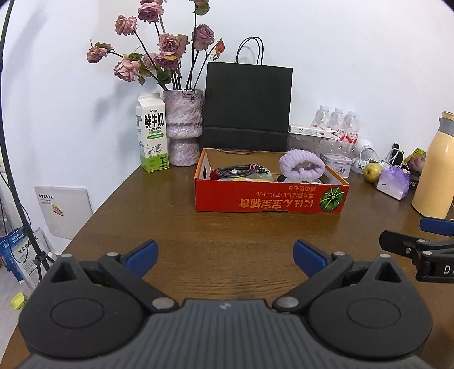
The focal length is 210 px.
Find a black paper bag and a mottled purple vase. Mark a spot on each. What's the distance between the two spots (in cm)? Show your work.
Black paper bag: at (246, 110), depth ≈ 59.2 cm
Mottled purple vase: at (183, 105), depth ≈ 57.0 cm
Difference across the image ≈ 18.3 cm
Depth difference = 59.2 - 57.0 = 2.2 cm
Straight-line distance = √(difference across the image² + depth difference²) = √(18.3² + 2.2²) = 18.4 cm
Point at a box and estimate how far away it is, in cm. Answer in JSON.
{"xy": [229, 196], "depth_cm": 40.8}
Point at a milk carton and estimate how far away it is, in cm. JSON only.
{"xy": [150, 113], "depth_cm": 54.5}
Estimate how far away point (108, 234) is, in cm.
34.2
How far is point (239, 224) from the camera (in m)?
0.39
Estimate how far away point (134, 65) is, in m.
0.44
